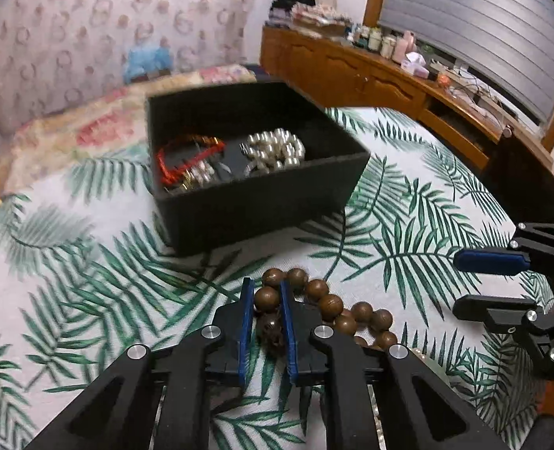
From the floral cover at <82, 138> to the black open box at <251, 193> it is 964 mm.
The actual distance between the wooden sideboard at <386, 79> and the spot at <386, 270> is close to 1280 mm.
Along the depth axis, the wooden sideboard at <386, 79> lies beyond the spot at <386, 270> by 862 mm.
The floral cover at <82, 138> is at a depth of 663 mm.
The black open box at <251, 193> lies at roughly 121 mm from the camera.
